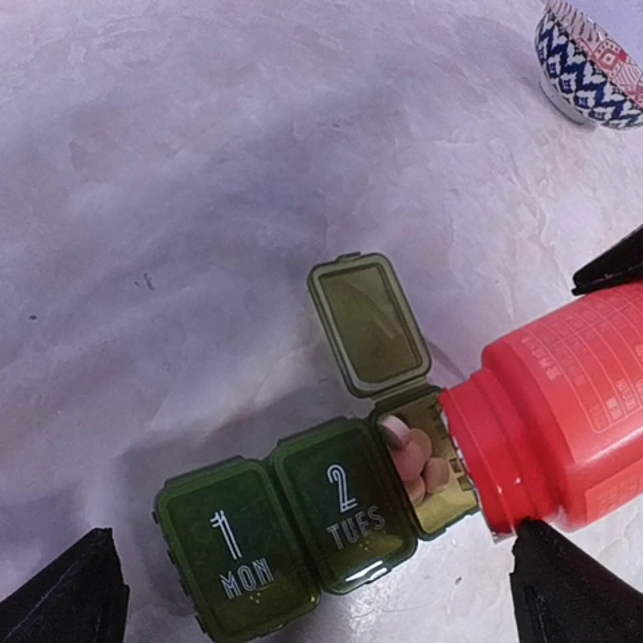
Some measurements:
Q: Would a person carrying the red cylindrical bottle over to the pill box at (316, 519) have to move it toward the right or the left side of the photo?
A: left
Q: Assuming the fingertips can cover 0.6 m in a straight line, is the patterned bowl at (591, 81) close enough for them to reach?
A: Yes.
Q: To land on the pill box at (316, 519), should the patterned bowl at (591, 81) move up or down on screen?
A: down
Q: The red cylindrical bottle is staying where it is; to get the patterned bowl at (591, 81) there, must it go farther from the camera or closer to it?
A: closer
Q: Should the gripper go down or up in the frame to widen its gap from the red cylindrical bottle?
A: down
Q: does moving the pill box at (316, 519) to the patterned bowl at (591, 81) mean bringing it closer to the camera or farther from the camera?
A: farther
